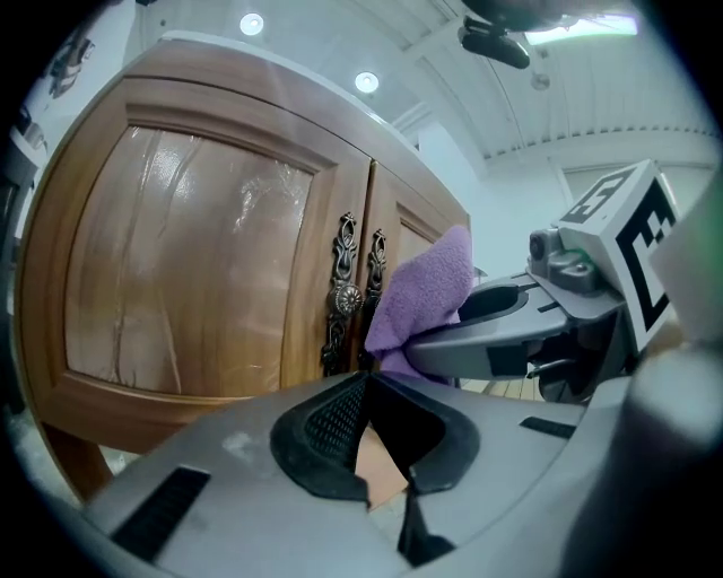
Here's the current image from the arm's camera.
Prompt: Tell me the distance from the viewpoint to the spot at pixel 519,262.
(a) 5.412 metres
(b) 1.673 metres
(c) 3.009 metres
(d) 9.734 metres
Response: (b)

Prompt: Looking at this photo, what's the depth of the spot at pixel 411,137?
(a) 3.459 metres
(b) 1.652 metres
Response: (a)

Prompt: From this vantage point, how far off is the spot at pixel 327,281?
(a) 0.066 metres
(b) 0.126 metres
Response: (b)

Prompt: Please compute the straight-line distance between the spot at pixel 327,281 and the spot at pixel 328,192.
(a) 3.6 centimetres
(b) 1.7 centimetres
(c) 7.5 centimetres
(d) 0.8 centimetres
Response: (c)

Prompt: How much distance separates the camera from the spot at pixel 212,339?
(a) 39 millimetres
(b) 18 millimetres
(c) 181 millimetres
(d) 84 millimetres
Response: (d)

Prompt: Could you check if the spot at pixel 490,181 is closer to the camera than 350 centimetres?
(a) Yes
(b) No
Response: (a)

